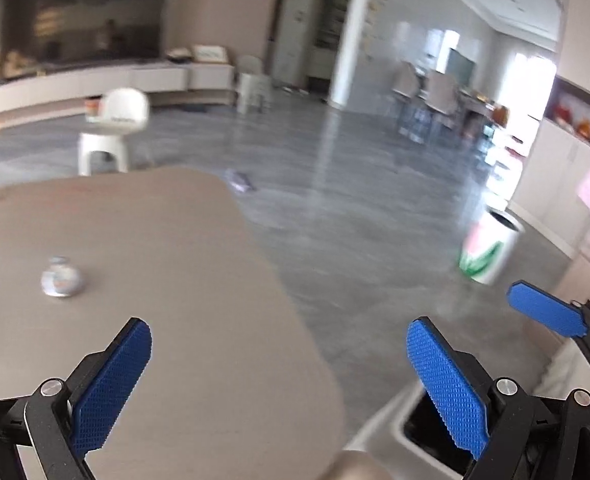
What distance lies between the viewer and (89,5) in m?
1.61

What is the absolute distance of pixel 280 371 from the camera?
12.88 inches

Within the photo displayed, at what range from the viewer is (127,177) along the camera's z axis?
60.4cm

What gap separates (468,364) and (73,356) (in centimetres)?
36.6

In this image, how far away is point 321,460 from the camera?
248 millimetres

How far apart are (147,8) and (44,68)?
3.358ft

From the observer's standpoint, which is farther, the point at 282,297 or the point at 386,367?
the point at 386,367

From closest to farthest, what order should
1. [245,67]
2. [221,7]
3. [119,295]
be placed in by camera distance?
[119,295], [221,7], [245,67]

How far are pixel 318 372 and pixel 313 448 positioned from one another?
94mm

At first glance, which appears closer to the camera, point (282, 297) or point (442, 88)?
point (282, 297)

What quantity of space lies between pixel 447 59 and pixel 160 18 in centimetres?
417.5

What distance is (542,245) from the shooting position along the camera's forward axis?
1790 mm

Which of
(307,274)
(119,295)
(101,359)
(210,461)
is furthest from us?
(307,274)

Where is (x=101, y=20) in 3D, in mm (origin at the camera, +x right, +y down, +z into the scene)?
(-1578, -1831, 1756)

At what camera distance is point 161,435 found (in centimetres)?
23.5

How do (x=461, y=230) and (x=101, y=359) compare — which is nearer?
(x=101, y=359)

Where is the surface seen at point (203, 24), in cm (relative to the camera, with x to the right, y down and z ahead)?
(-82.3, -199.9, 233.3)

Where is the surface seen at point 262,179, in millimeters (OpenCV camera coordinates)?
(-175, -326, 1663)

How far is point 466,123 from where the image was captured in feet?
11.48

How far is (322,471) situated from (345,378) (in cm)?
57.3

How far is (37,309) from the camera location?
0.30 m

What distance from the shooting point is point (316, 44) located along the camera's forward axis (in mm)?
4091

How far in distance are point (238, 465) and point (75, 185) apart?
2.001 feet
